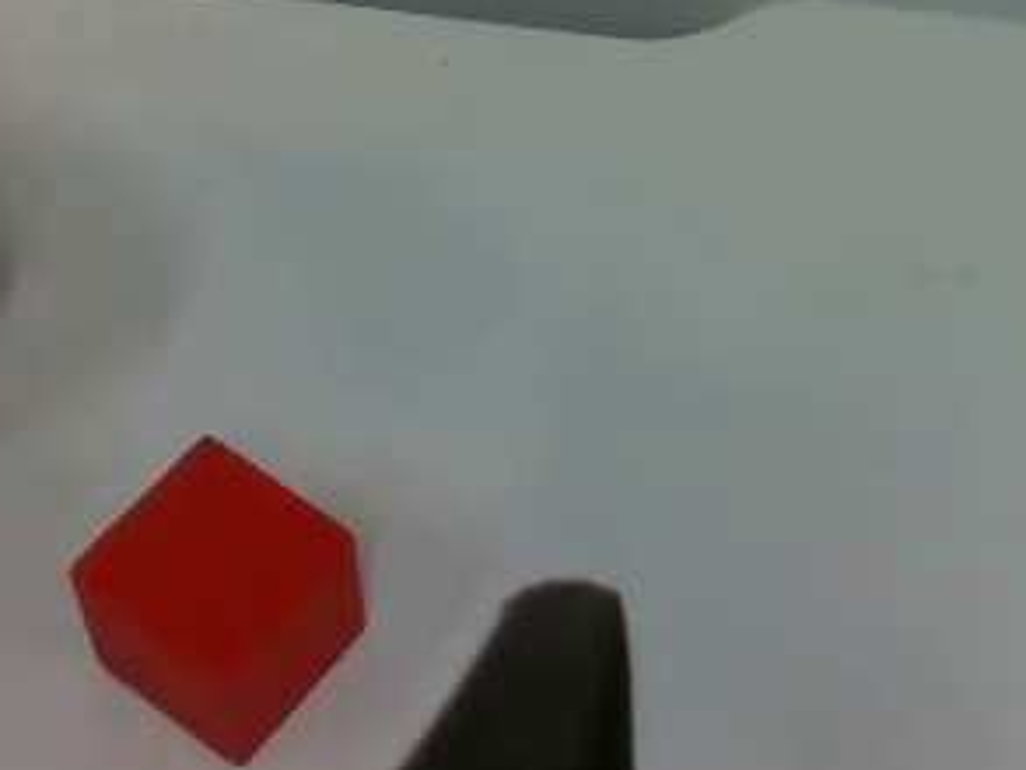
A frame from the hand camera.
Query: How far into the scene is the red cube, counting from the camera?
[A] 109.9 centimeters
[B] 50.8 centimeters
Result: [B]
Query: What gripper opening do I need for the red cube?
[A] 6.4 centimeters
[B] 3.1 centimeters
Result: [A]
